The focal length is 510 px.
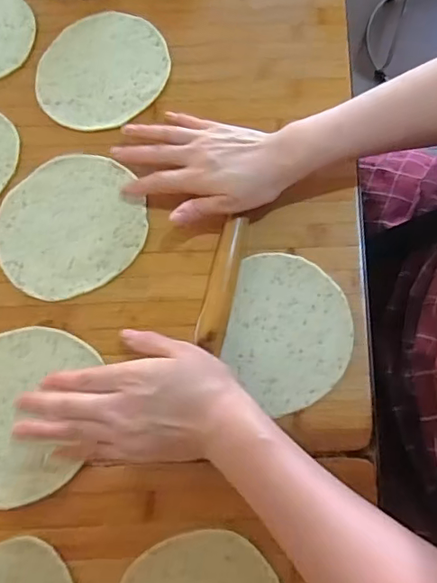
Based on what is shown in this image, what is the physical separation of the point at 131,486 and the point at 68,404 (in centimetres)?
8.9

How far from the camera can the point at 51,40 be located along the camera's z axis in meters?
0.53

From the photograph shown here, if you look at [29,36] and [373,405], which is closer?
[373,405]

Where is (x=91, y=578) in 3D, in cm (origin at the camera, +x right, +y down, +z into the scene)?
(-8.9, 20.9, 46.2)

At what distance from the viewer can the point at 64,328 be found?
0.49 m

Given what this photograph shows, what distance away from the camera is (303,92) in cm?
49.0

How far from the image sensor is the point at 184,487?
45.7cm

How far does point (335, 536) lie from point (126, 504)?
0.611 ft

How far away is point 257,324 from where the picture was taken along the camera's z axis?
0.46 metres

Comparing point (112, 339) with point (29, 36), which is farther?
point (29, 36)

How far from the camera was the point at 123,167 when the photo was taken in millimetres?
494

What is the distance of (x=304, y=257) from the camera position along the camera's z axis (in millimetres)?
465

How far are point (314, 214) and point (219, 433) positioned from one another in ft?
0.67

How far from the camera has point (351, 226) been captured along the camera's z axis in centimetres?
46.1

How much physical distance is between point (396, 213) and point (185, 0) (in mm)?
329

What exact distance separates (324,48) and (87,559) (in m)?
0.50

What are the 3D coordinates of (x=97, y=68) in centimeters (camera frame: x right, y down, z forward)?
(-12.3, -23.5, 52.0)

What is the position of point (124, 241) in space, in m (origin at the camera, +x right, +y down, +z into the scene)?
(-0.082, -0.052, 0.490)

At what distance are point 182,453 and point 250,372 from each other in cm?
8.1

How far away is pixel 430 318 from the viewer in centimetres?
45.2

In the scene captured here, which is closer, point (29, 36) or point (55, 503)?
point (55, 503)
